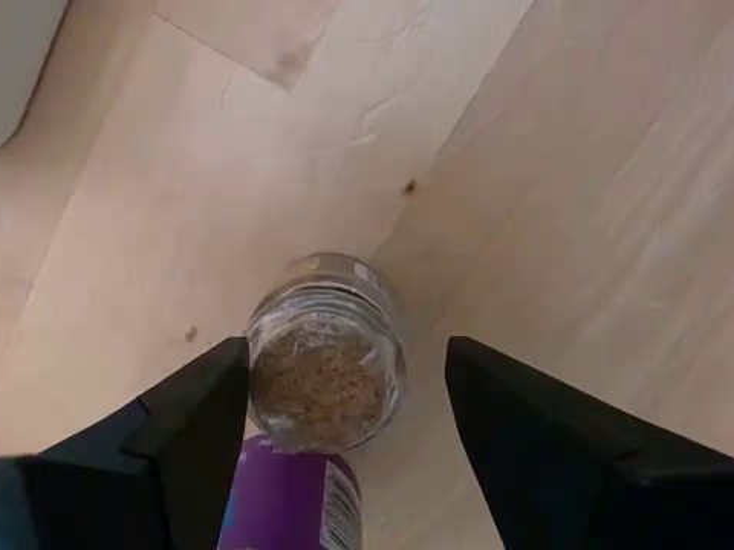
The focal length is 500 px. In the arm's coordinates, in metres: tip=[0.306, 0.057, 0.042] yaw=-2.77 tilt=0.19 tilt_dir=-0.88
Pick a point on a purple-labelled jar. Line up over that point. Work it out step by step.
Purple-labelled jar: at (288, 497)
Going straight down, the gripper lands at: (345, 366)
Error right in the image ≈ -0.014 m
Error up in the image ≈ -0.038 m
Image right, in the arm's axes = (cos(yaw), sin(yaw)) = (cos(-2.77), sin(-2.77)) = (-0.932, -0.363)
Image up, in the arm's axes = (-sin(yaw), cos(yaw)) = (0.363, -0.932)
Move = error right × image right + error up × image up = -0.014 × (-0.932, -0.363) + (-0.038) × (0.363, -0.932) = (-0.001, 0.040) m
Goal = tip + move = (0.306, 0.057) + (-0.001, 0.040) = (0.305, 0.097) m
Distance to move = √((-0.001)² + 0.040²) = 0.040 m
Lined up before moving (within 0.02 m)? 0.040 ≥ 0.02, so no
